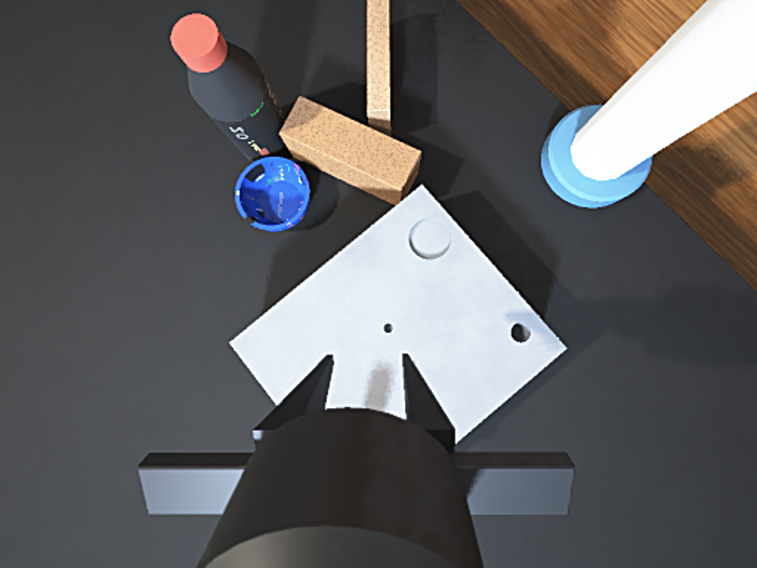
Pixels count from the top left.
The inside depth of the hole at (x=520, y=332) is 20mm.
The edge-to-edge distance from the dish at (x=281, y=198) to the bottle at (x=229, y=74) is 5mm.
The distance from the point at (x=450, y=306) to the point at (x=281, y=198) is 191mm.
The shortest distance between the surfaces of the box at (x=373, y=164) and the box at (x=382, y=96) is 11mm.
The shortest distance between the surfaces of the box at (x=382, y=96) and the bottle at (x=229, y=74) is 75mm.
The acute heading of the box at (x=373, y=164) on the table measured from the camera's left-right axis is 27°.
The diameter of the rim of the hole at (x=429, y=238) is 33mm.
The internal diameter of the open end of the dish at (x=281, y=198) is 60mm.
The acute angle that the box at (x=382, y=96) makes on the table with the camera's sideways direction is 90°.
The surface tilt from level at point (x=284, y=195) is 0°.
